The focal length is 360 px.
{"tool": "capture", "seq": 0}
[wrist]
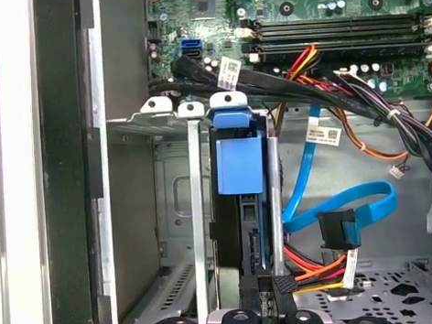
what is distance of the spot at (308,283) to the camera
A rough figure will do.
17 centimetres
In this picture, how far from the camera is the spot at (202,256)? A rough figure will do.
18 centimetres
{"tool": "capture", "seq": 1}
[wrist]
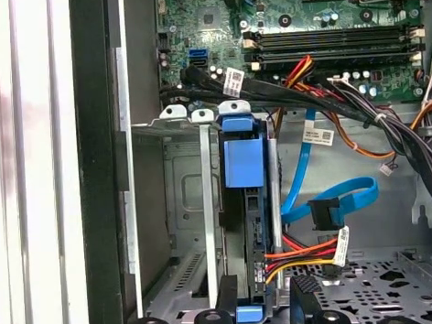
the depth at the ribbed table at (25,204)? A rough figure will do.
39 centimetres
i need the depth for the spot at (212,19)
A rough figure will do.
34 centimetres
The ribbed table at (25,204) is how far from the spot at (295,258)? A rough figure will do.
30 centimetres
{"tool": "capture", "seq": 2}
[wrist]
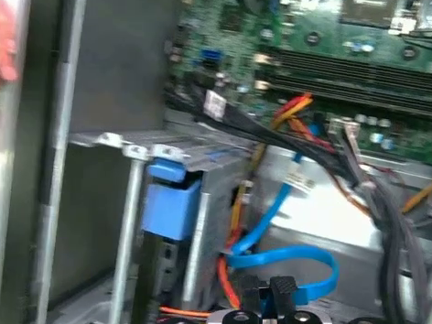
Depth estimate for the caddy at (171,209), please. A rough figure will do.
19 centimetres
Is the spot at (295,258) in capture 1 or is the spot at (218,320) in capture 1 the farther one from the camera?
the spot at (295,258) in capture 1
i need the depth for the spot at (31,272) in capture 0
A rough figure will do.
36 centimetres
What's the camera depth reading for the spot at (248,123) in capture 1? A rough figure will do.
19 centimetres
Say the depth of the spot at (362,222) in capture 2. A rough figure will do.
31 centimetres
